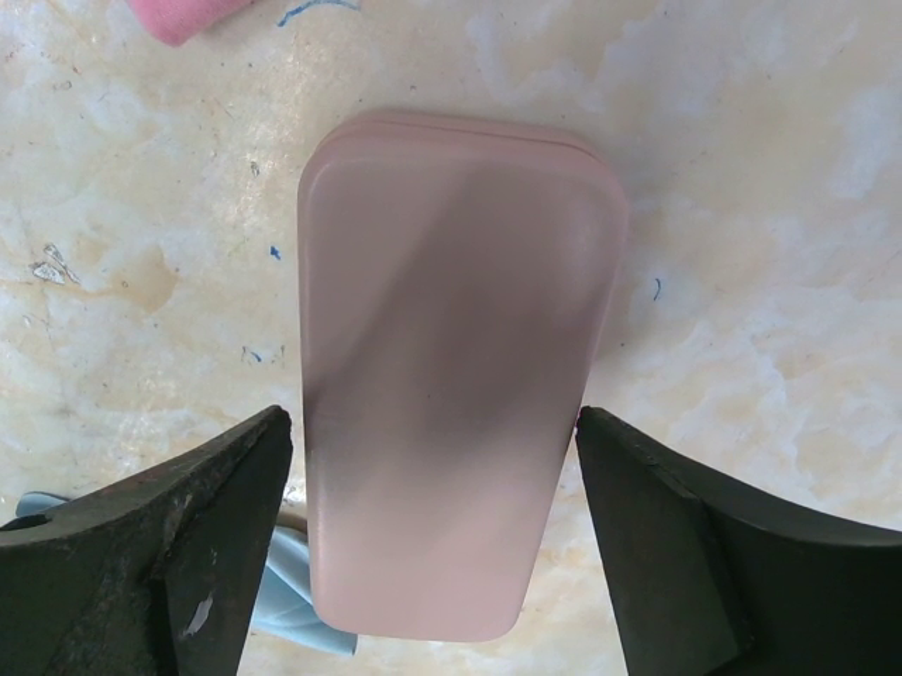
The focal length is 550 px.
In which lateral direction, left or right, does the light-blue cloth seen at [283, 609] sit relative to the gripper? left
left or right to line up w/ the pink cloth seen at [171, 20]? left
does the pink case seen at [461, 240] fall within 0.041 m of gripper tips nope
What's the along-axis gap between the gripper tips and the pink cloth seen at [171, 20], in meters? Round it. approximately 0.04 m
